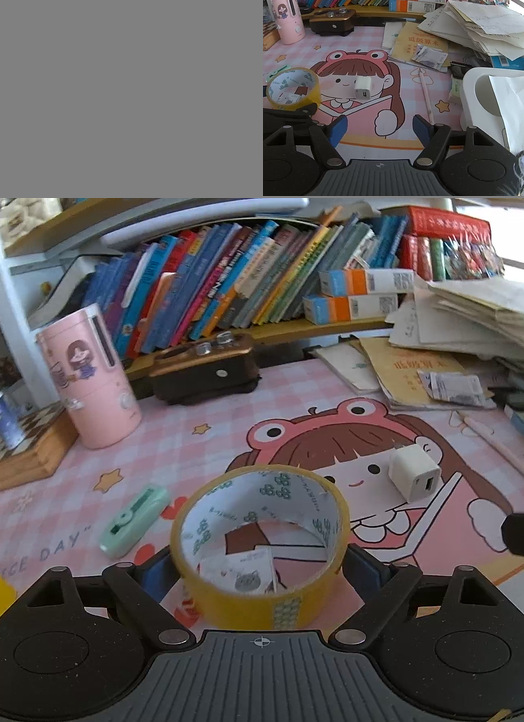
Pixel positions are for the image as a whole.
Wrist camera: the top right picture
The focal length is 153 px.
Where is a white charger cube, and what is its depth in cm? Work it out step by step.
Location: (363, 88)
Endpoints: (362, 99), (363, 76)
Apparent span = sqrt((363 - 362)^2 + (99 - 76)^2) = 23 px
True span ≈ 3.7 cm
Depth = focal length * true span / apparent span = 153 * 3.7 / 23 = 24.6 cm
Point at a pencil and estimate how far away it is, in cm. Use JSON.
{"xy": [425, 94], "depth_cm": 24.4}
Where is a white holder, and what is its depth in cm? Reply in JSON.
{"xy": [487, 98], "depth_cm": 15.5}
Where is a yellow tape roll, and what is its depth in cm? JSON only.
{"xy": [288, 105], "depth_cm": 17.8}
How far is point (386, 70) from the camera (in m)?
0.295
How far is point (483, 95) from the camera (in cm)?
15.9
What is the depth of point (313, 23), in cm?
39.3
